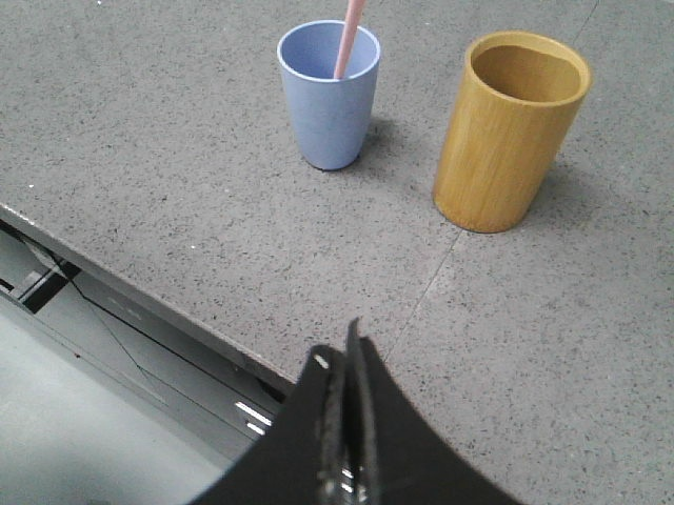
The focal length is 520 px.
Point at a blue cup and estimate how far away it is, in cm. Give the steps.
Pixel: (331, 109)
Opposite edges: (288, 102), (375, 86)
Span in pixels = sqrt((375 - 288)^2 + (102 - 86)^2) = 88 px
Real span: about 6.9 cm
Distance = focal length * real span / span in pixels = 520 * 6.9 / 88 = 40.8 cm
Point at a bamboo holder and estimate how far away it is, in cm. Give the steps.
Pixel: (524, 83)
Opposite edges: (451, 221), (544, 37)
Span in pixels = sqrt((544 - 451)^2 + (221 - 37)^2) = 206 px
Real span: about 14.8 cm
Distance = focal length * real span / span in pixels = 520 * 14.8 / 206 = 37.4 cm
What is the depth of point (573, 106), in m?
0.33
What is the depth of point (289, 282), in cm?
39.6
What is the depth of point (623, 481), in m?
0.31
